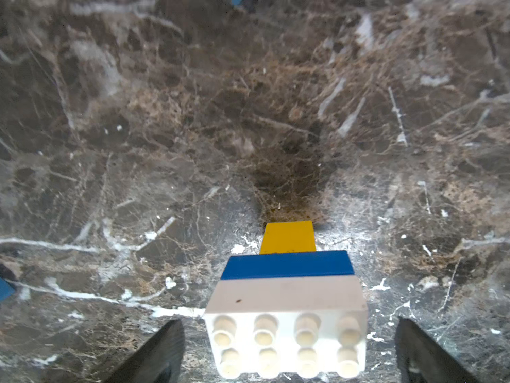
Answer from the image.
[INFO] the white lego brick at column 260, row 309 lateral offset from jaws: Left: 0.01 m
